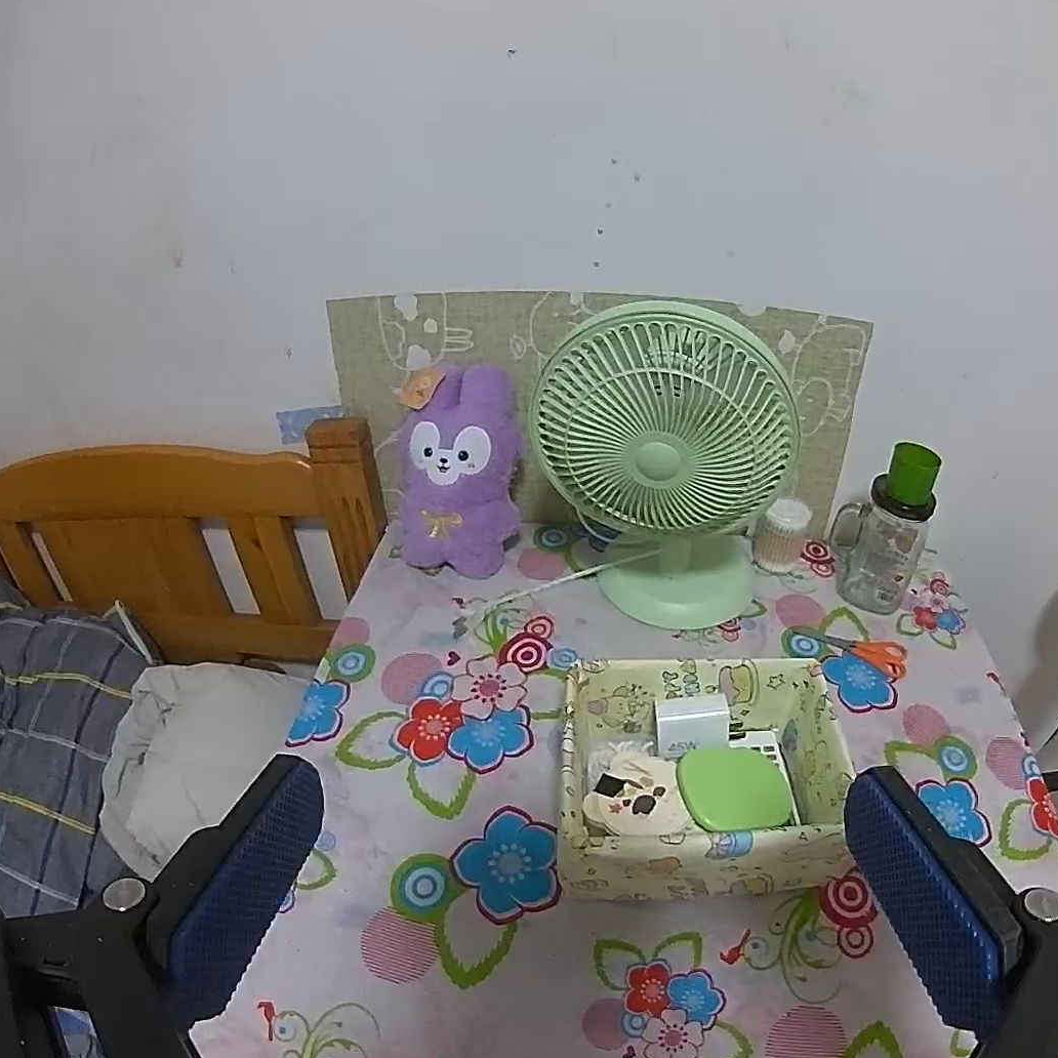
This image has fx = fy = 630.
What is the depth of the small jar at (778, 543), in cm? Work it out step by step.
True span ≈ 8.8 cm
Edges: (771, 570), (791, 497)
Span in the image = √((791 − 771)² + (570 − 497)²) = 76 px
Distance = focal length × true span ÷ span in the image = 630 × 8.8 ÷ 76 = 72.9 cm
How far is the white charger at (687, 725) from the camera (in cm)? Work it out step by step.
True span ≈ 5.8 cm
Edges: (655, 730), (730, 719)
Span in the image = √((730 − 655)² + (730 − 719)²) = 76 px
Distance = focal length × true span ÷ span in the image = 630 × 5.8 ÷ 76 = 48.1 cm
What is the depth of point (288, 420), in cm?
70.6
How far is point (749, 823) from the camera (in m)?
0.41
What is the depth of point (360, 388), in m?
0.68
